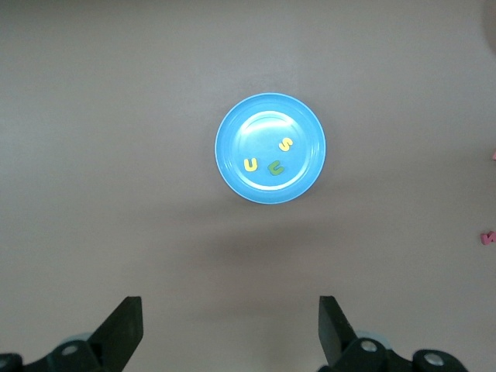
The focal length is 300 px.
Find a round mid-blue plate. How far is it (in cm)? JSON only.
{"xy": [271, 139], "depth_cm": 55.1}
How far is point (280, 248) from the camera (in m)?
0.59
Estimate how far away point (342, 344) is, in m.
0.11
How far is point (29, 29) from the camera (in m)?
0.53
